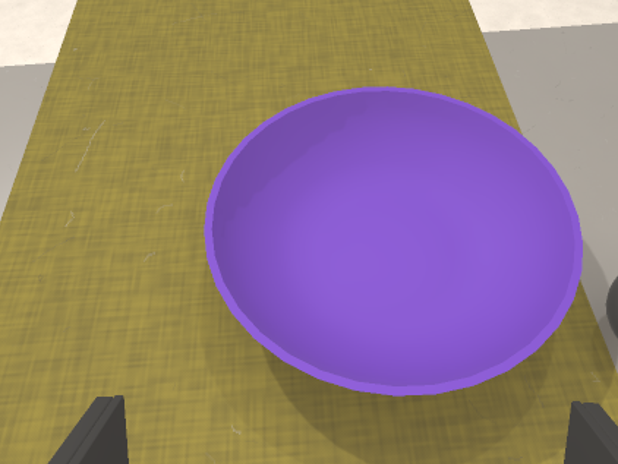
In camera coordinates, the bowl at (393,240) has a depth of 24.3 centimetres.
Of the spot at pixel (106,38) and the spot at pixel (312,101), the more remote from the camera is the spot at pixel (106,38).
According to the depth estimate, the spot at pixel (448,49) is 32.4 centimetres from the camera.
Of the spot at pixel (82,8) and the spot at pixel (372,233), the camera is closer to the spot at pixel (372,233).
